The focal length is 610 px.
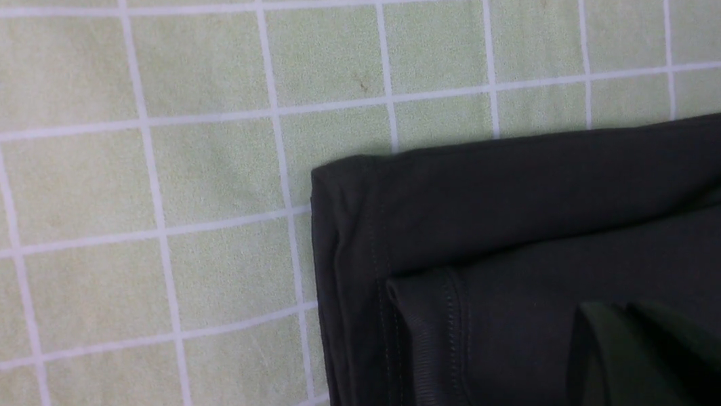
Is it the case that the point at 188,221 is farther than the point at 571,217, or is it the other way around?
the point at 571,217

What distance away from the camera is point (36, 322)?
0.221 meters

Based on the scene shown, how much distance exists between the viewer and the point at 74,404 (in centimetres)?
22.8

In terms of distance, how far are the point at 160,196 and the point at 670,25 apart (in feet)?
0.794

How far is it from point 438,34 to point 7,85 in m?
0.159

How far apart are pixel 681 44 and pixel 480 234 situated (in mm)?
139

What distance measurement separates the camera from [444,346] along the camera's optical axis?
220 millimetres

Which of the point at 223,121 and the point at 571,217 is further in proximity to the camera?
the point at 571,217

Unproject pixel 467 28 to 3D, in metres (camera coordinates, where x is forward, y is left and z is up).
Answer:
(0.257, -0.045, 0.074)

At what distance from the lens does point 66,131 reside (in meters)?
0.217

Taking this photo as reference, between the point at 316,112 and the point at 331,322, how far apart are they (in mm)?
84

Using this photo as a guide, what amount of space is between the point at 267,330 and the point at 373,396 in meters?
0.051

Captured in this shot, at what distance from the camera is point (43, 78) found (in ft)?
0.698

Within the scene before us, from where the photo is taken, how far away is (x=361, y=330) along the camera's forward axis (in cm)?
24.7

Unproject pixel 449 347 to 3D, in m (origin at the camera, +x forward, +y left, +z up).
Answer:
(0.221, -0.032, -0.052)

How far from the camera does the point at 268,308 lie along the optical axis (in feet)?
0.800

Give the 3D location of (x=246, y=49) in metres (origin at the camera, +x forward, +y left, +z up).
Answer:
(0.232, 0.043, 0.058)

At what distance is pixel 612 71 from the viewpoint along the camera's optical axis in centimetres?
27.9

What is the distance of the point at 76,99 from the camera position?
21.6 centimetres

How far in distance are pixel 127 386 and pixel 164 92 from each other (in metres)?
0.109
